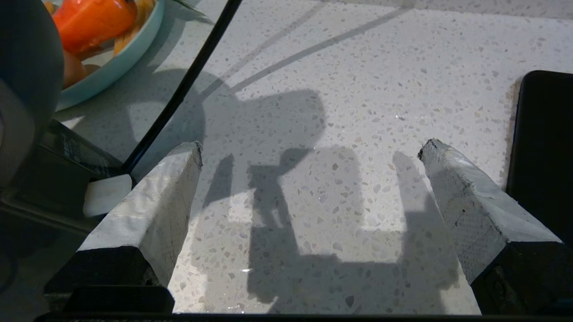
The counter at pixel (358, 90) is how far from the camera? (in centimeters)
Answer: 20.8 centimeters
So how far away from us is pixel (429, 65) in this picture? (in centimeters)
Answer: 20.7 centimeters
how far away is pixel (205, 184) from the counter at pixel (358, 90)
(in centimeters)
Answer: 12.6 centimeters
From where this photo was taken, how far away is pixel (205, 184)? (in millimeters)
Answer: 195 millimeters
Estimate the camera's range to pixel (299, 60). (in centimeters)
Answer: 23.2 centimeters
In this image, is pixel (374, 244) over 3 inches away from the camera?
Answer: yep
